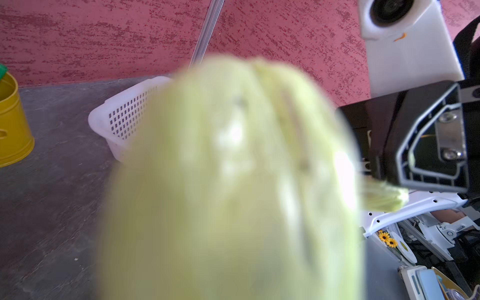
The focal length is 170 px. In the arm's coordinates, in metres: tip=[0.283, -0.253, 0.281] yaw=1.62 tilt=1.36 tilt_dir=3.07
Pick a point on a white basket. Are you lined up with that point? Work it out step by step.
White basket: at (114, 120)
Going straight down, the gripper lands: below the picture
Offset right in the picture ~ -0.175 m
Offset up in the picture ~ 0.247 m
Picture right, in the arm's axes = (cos(yaw), sin(yaw)) = (cos(1.62), sin(1.62)) = (-0.049, 0.999)
Picture up, in the arm's axes = (-sin(yaw), cos(yaw)) = (-0.999, -0.049)
Move = offset right * picture right + offset up * picture up = -0.175 * (-0.049, 0.999) + 0.247 * (-0.999, -0.049) = (-0.238, -0.187) m
New position = tip + move = (0.283, -0.253) + (-0.238, -0.187) = (0.045, -0.440) m
Distance to move = sqrt((-0.238)**2 + (-0.187)**2) = 0.303 m
Lined up (within 0.02 m)? 0.303 >= 0.02, so no
